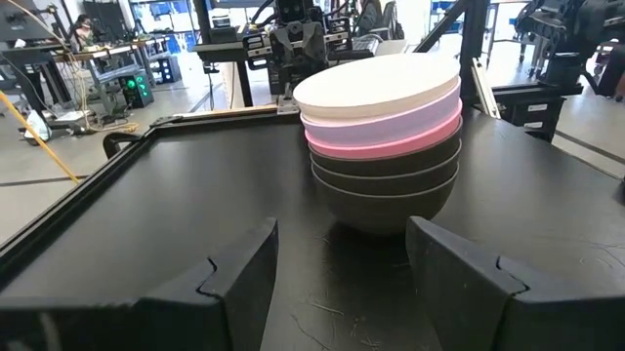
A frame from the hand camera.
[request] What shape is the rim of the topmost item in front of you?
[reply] Its rim is round, looking like an oval from this angle.
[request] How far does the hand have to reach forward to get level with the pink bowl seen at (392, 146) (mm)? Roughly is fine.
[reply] 147
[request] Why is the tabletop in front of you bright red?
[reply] The tabletop isn't red; it's black or very dark grey.
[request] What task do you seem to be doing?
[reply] Stacking or unstacking tableware
